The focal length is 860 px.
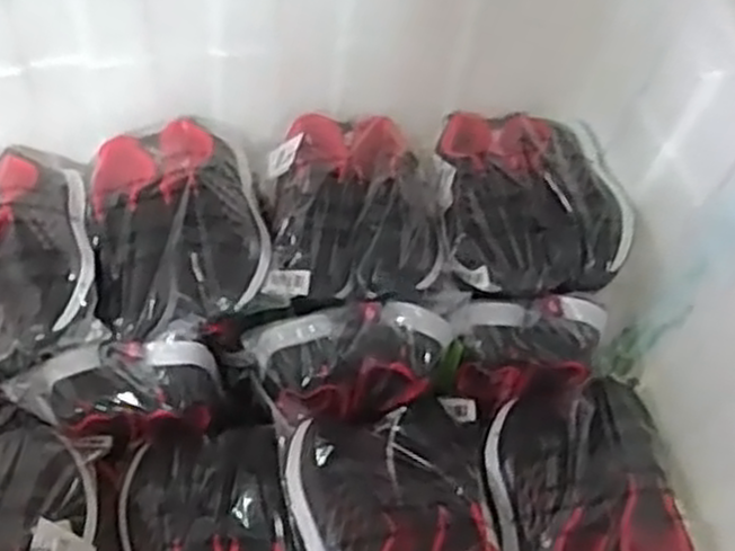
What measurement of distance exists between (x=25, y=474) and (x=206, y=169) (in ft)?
1.258

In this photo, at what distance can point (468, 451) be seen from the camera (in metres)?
0.967

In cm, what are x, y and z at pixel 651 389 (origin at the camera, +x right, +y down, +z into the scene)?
(31.8, 13.2, 99.9)

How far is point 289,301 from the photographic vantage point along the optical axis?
92.6 cm

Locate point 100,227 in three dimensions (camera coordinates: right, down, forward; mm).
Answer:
(-305, -54, 960)

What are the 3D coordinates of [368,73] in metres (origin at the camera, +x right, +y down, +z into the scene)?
(-0.003, -0.240, 1.053)

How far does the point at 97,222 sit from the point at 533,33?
547mm

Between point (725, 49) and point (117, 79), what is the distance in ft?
2.071

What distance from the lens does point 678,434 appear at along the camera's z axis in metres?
0.943

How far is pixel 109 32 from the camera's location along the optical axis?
3.029 feet

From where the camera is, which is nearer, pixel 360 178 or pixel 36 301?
pixel 36 301

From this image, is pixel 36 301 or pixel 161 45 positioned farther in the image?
pixel 161 45

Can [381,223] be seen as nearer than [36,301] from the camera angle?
No

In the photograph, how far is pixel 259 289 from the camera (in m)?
0.932

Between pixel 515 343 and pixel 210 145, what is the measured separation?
16.35 inches

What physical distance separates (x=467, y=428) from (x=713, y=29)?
0.477 metres

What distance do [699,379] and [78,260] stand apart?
2.174 feet

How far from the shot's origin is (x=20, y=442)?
0.867 m

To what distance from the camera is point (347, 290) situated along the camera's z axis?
96.3cm

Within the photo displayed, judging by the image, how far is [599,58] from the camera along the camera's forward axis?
101.4cm

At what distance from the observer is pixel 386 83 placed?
107.1 cm
